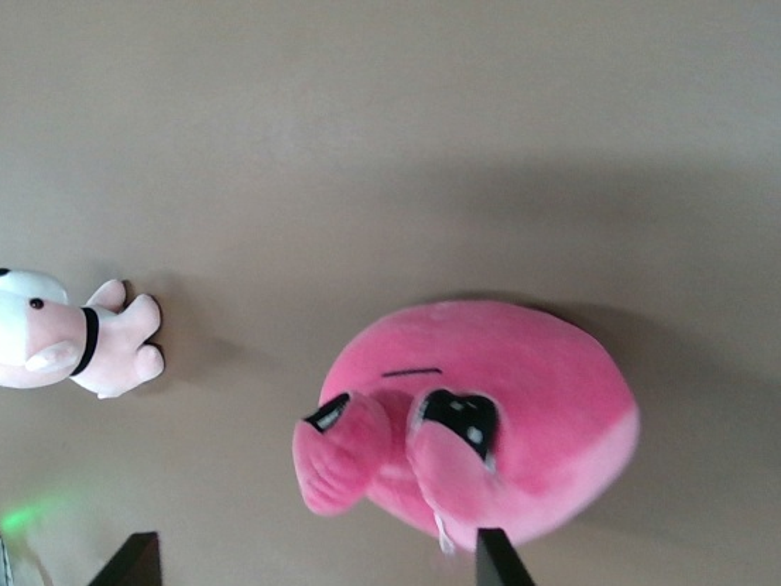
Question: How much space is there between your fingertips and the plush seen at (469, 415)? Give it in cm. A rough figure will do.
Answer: roughly 11 centimetres

